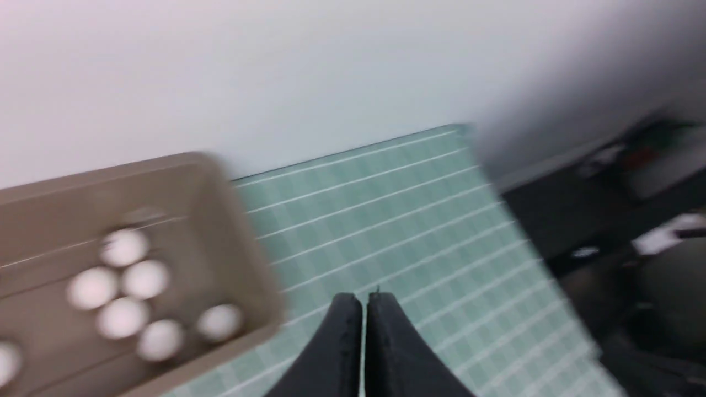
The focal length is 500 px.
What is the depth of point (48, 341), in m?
0.462
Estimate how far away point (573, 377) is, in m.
0.711
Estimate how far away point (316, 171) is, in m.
0.686
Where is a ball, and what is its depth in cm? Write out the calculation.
Position in the image: (91, 290)
Edge pixels: (85, 271), (99, 306)
Apparent span = sqrt((99 - 85)^2 + (306 - 271)^2) = 38 px
Real span ≈ 3.7 cm
Distance = focal length * real span / apparent span = 500 * 3.7 / 38 = 48.7 cm
